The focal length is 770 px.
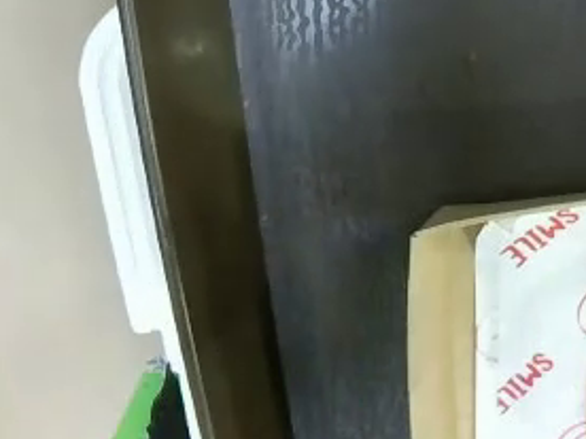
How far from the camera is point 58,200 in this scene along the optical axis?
1.386 ft

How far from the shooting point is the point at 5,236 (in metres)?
0.434

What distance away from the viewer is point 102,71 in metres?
0.368

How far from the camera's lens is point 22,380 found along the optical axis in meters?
0.473

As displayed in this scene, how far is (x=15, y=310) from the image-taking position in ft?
1.487

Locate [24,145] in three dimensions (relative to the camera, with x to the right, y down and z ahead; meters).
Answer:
(-0.150, -0.040, 0.412)

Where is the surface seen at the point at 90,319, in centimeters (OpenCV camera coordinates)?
(-12.2, 6.0, 45.0)

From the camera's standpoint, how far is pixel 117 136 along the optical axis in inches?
14.99

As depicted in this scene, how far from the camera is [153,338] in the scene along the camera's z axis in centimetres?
45.1

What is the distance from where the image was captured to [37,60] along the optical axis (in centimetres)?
39.3

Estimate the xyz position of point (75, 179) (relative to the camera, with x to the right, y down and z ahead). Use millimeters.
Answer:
(-121, -21, 417)

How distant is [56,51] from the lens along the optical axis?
391 millimetres
